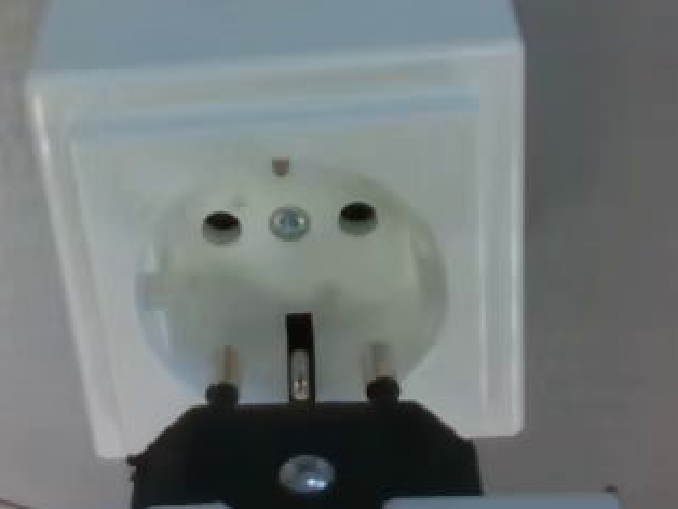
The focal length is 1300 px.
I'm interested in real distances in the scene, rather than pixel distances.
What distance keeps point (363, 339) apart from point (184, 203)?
0.110ft

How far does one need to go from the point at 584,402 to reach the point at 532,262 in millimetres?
32

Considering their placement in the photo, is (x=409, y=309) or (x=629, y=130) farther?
(x=629, y=130)

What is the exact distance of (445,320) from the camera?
17.0 centimetres

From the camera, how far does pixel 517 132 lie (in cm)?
15.9

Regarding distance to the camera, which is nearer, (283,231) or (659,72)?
(283,231)

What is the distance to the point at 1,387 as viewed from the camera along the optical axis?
0.774 feet

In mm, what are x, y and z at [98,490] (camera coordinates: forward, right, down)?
(250, -46, 45)

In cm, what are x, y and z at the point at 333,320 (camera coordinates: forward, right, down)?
(18.6, -0.1, 0.9)

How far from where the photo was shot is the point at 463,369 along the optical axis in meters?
0.17

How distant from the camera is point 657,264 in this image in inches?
8.81

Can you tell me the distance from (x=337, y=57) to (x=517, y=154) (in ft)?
0.08

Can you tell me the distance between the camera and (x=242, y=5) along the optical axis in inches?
6.66

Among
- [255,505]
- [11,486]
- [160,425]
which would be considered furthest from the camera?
[11,486]

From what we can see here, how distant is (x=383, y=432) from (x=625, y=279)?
0.11 m

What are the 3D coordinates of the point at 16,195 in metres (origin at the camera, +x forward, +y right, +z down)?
(0.214, -0.053, -0.010)

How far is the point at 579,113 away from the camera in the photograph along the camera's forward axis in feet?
0.68

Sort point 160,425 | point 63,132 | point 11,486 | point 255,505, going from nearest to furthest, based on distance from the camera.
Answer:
1. point 255,505
2. point 63,132
3. point 160,425
4. point 11,486

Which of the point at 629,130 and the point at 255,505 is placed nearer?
the point at 255,505

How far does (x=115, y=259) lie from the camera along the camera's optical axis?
0.17 meters

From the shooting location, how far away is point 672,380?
0.24 m

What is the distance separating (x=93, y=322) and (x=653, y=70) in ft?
0.31

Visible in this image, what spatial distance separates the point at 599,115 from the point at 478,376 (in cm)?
5.5
